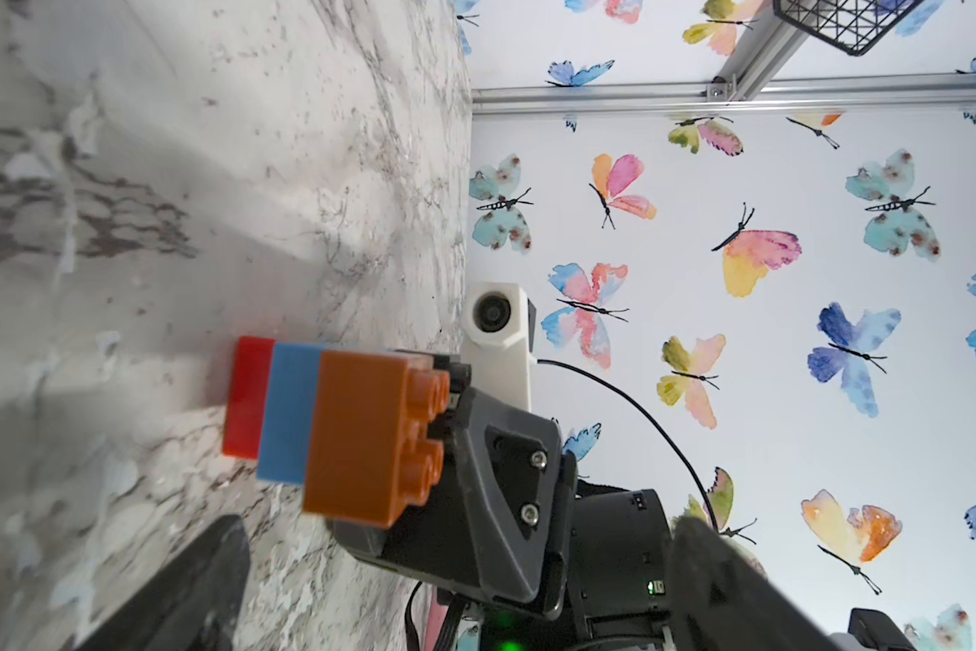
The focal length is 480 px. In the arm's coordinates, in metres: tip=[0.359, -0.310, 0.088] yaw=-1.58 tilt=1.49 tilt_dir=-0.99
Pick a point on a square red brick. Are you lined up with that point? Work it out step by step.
Square red brick: pixel (247, 398)
Where the gripper would land, going straight down: (114, 520)
Error right in the picture ≈ 0.035 m
Error up in the picture ≈ 0.018 m
Picture right, in the arm's axes = (cos(yaw), sin(yaw)) = (cos(-1.58), sin(-1.58)) = (-0.009, -1.000)
Picture up, in the arm's axes = (-sin(yaw), cos(yaw)) = (1.000, -0.009)
Move = error right * picture right + error up * picture up = 0.035 * (-0.009, -1.000) + 0.018 * (1.000, -0.009) = (0.018, -0.035) m
New position = tip + move = (0.359, -0.310) + (0.018, -0.035) = (0.377, -0.345) m
Length of the move = sqrt(0.018^2 + (-0.035)^2) = 0.039 m
Lined up (within 0.02 m)? 0.039 >= 0.02, so no
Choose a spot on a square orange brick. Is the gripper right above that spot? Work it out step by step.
Square orange brick: pixel (368, 438)
Where the gripper would land, going straight down: (114, 520)
Error right in the picture ≈ -0.006 m, after correcting for the viewing angle (in raw pixels, the point is right of the landing spot)
Error up in the picture ≈ 0.018 m
Picture right, in the arm's axes = (cos(yaw), sin(yaw)) = (cos(-1.58), sin(-1.58)) = (-0.009, -1.000)
Picture up, in the arm's axes = (-sin(yaw), cos(yaw)) = (1.000, -0.009)
Move = error right * picture right + error up * picture up = -0.006 * (-0.009, -1.000) + 0.018 * (1.000, -0.009) = (0.018, 0.006) m
New position = tip + move = (0.359, -0.310) + (0.018, 0.006) = (0.377, -0.304) m
Length of the move = sqrt(0.018^2 + 0.006^2) = 0.019 m
Lined up (within 0.02 m)? 0.019 < 0.02, so yes
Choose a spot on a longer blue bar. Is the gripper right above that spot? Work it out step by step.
Longer blue bar: pixel (290, 413)
Where the gripper would land, going straight down: (114, 520)
Error right in the picture ≈ 0.012 m
Error up in the picture ≈ 0.019 m
Picture right, in the arm's axes = (cos(yaw), sin(yaw)) = (cos(-1.58), sin(-1.58)) = (-0.009, -1.000)
Picture up, in the arm's axes = (-sin(yaw), cos(yaw)) = (1.000, -0.009)
Move = error right * picture right + error up * picture up = 0.012 * (-0.009, -1.000) + 0.019 * (1.000, -0.009) = (0.019, -0.012) m
New position = tip + move = (0.359, -0.310) + (0.019, -0.012) = (0.378, -0.322) m
Length of the move = sqrt(0.019^2 + (-0.012)^2) = 0.022 m
Lined up (within 0.02 m)? 0.022 >= 0.02, so no
